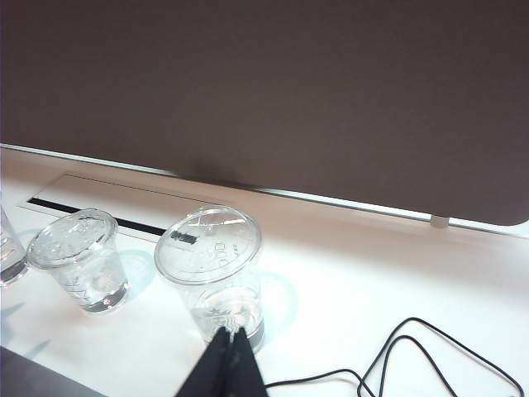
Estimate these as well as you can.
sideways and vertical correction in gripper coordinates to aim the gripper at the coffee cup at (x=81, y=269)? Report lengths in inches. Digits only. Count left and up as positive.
[7.9, -7.9]
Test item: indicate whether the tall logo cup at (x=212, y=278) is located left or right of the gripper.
left
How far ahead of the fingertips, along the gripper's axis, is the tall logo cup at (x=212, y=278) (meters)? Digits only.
0.161
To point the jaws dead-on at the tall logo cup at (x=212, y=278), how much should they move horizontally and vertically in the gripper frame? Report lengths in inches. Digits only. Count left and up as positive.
[1.6, -5.2]
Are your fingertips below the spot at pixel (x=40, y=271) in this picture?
yes
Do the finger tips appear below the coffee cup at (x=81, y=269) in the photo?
yes
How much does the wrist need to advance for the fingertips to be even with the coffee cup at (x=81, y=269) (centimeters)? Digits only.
24.3
